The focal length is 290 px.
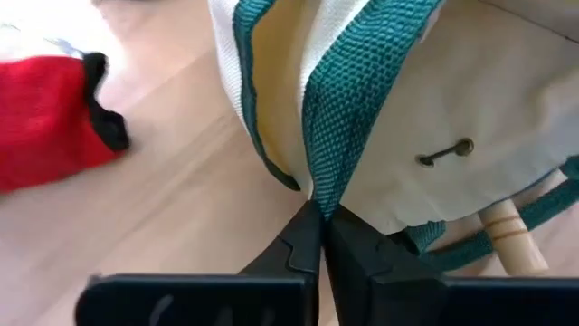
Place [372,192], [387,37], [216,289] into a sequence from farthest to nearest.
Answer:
[372,192]
[387,37]
[216,289]

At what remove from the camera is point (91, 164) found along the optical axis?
161 mm

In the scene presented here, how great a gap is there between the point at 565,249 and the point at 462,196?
10.1 cm

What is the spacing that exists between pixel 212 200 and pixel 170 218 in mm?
26

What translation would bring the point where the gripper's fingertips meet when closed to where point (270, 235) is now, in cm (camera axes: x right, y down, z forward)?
(-2.2, 2.2, 5.9)

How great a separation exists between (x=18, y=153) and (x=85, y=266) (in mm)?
67

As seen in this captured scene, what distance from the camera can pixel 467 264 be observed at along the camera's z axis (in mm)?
168

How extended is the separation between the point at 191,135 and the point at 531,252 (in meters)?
0.195

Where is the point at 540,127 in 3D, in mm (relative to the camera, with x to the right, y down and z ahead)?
(99, -15, 114)

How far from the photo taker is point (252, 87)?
106 millimetres

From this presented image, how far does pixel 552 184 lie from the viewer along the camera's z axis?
164mm

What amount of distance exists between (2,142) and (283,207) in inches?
5.48

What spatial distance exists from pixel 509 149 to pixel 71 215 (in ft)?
0.740

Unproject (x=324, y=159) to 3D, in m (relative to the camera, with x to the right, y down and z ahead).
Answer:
(0.010, -0.002, 0.086)

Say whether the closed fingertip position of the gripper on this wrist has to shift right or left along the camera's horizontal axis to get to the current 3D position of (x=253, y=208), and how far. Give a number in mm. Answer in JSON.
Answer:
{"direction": "left", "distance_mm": 32}

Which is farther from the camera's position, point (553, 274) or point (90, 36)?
point (90, 36)

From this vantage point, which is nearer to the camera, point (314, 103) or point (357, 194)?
point (314, 103)

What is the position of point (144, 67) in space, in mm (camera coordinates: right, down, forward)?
(-102, -68, 202)

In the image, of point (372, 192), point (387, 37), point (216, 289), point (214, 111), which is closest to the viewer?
point (216, 289)

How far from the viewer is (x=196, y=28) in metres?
0.215

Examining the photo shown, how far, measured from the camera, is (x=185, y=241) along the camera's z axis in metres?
0.166

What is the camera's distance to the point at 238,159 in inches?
7.21

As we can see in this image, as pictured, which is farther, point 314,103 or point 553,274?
point 553,274

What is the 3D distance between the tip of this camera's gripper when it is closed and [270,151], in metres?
0.034

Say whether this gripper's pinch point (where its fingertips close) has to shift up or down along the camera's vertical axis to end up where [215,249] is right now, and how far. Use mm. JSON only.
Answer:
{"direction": "down", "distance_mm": 28}

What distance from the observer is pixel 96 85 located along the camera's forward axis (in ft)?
0.492

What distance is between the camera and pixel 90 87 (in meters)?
0.146
